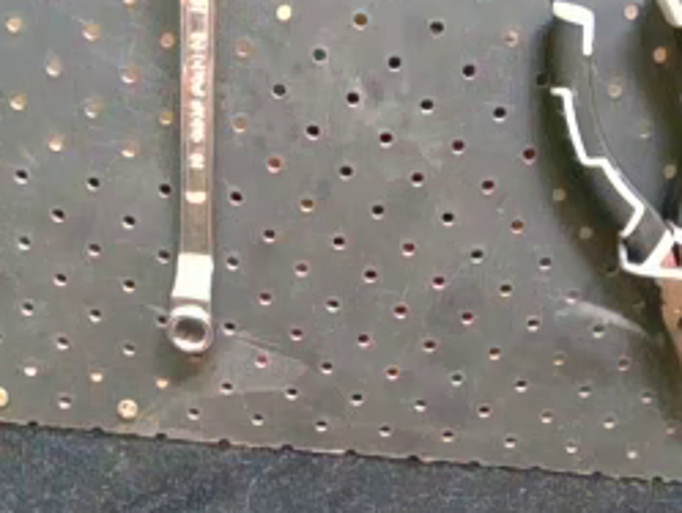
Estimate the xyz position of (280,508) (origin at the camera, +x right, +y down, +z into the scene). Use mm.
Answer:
(-22, 95, 327)

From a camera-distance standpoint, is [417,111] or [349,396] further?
[349,396]

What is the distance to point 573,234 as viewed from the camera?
32.8 centimetres

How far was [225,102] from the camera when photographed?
0.314 meters

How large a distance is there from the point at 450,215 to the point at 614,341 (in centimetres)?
8.3

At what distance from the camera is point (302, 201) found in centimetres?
32.6

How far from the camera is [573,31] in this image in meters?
0.296

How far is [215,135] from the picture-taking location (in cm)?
31.9

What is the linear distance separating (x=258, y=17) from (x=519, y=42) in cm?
8.8

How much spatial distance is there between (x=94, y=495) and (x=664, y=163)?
24.0 centimetres

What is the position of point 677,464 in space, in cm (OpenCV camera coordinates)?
(14.1, 8.7, 36.1)

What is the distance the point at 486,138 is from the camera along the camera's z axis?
31.7 centimetres

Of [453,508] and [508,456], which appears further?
[508,456]

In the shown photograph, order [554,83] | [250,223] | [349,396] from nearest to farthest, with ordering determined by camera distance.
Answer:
1. [554,83]
2. [250,223]
3. [349,396]

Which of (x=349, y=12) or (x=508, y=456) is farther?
(x=508, y=456)

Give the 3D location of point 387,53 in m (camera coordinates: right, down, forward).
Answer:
(0.016, -0.068, 0.308)

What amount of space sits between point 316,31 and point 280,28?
1.2cm

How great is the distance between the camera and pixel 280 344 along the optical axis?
345mm

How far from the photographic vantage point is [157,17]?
0.305 metres

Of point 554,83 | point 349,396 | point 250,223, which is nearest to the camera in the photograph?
point 554,83

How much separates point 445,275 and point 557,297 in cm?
4.4

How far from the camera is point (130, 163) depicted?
0.322 metres
